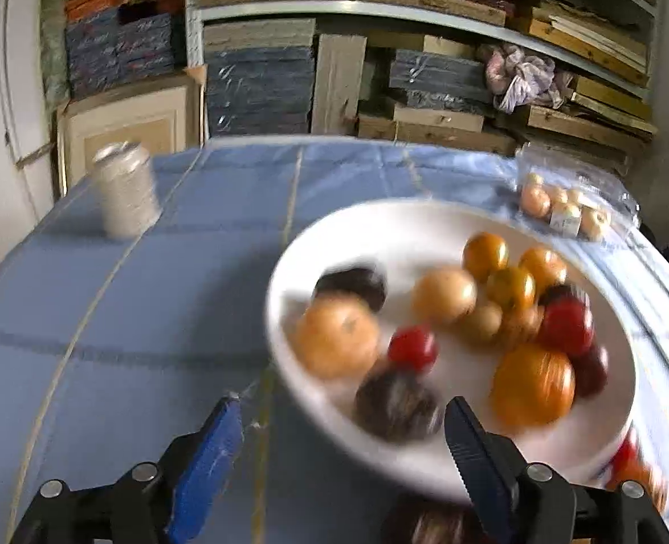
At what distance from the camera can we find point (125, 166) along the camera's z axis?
28.2 cm

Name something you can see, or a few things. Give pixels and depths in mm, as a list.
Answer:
- small red fruit (413, 348): 184 mm
- drink can (126, 197): 294 mm
- white plate (399, 231): 299 mm

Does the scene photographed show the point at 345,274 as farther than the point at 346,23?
No

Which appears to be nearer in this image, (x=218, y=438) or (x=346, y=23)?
(x=218, y=438)

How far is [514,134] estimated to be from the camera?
120.9 cm

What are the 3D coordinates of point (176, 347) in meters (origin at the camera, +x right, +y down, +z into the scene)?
(-0.107, 0.048, 0.215)

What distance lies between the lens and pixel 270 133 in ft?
4.07

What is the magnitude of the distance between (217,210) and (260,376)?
22.4 cm

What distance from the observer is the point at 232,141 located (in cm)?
123.6

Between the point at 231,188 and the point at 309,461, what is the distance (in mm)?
335

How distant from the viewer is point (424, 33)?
107.4 centimetres

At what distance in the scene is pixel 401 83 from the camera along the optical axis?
3.652 ft

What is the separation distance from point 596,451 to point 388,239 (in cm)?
22.4

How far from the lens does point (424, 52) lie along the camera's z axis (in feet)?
3.44

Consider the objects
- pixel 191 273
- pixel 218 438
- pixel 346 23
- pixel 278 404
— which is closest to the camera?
pixel 218 438

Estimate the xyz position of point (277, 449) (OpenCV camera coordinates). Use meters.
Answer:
(-0.031, 0.092, 0.164)

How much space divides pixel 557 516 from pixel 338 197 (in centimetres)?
37.2

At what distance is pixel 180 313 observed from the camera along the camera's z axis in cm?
24.0
